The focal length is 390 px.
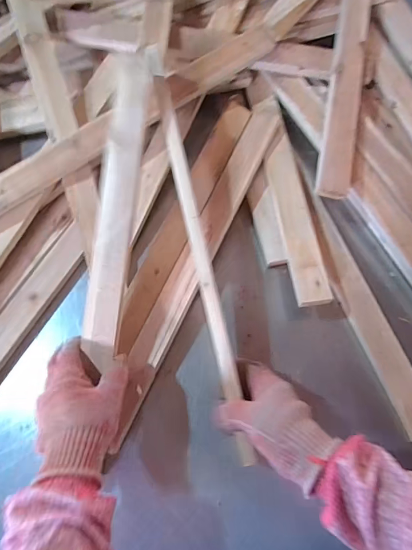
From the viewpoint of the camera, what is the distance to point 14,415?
48.7 cm

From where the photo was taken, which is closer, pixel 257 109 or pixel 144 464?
pixel 144 464

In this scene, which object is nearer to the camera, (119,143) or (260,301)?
(119,143)

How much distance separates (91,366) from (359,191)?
41.6 cm

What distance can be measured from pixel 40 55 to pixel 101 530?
56.6 cm

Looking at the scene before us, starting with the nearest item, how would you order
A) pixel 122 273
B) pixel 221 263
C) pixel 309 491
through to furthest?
1. pixel 309 491
2. pixel 122 273
3. pixel 221 263

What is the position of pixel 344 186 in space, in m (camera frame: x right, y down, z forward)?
(0.179, -0.114, 0.502)

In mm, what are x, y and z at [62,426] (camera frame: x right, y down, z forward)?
(-139, 146, 376)

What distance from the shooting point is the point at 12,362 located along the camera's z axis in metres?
0.503

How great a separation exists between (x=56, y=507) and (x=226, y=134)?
49.4 centimetres

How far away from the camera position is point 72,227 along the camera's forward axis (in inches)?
20.96

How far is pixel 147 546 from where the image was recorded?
44.7 centimetres

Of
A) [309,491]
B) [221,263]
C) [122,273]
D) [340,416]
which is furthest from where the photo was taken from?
[221,263]

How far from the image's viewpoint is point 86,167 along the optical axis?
52.7 centimetres

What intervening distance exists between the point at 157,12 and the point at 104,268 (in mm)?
389

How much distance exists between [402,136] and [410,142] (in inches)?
0.63

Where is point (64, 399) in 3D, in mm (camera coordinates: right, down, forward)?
(-140, 123, 385)

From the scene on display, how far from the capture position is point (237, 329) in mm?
525

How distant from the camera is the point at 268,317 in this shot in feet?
1.738

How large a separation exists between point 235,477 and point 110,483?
0.148 meters

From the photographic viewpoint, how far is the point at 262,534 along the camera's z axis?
1.469 ft

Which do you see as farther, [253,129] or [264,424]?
[253,129]

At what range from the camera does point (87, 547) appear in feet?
1.036
